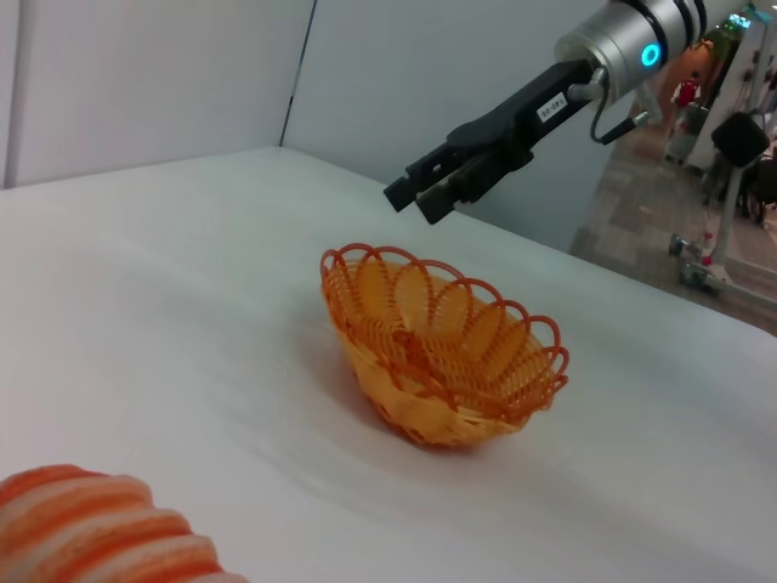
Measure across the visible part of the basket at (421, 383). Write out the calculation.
Physical size ≈ 13.0 cm
Opposite edges: (322, 289), (535, 410)
Size in the image = √((535 - 322)² + (410 - 289)²) = 245 px
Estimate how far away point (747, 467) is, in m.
0.45
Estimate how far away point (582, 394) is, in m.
0.48
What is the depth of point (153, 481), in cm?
29.0
